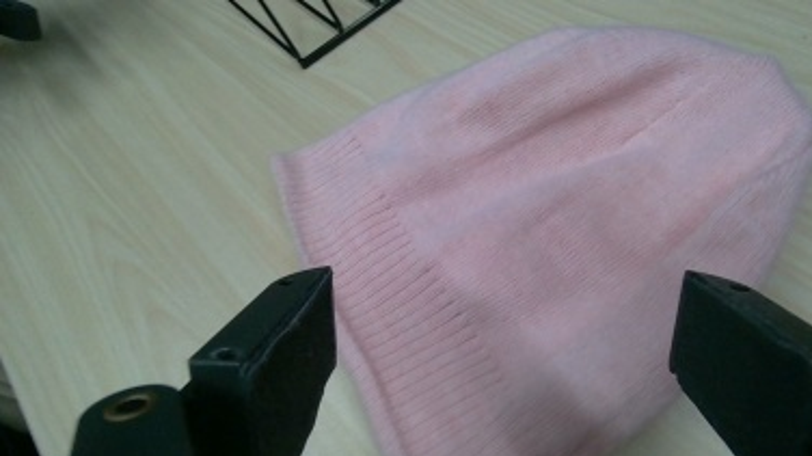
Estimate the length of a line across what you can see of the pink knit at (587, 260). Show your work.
Actual size ≈ 15.8 cm
Edges: (496, 54), (655, 414)
Apparent size = √((655 − 496)² + (414 − 54)²) = 394 px
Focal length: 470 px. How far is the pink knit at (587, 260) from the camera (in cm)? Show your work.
Distance from the camera = focal length × actual size / apparent size = 470 × 15.8 / 394 = 18.8 cm
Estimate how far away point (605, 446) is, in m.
0.158
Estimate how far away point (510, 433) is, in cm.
16.8
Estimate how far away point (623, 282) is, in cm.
17.8
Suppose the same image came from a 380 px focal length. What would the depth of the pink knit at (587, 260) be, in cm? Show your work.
Distance from the camera = focal length × actual size / apparent size = 380 × 15.8 / 394 = 15.2 cm
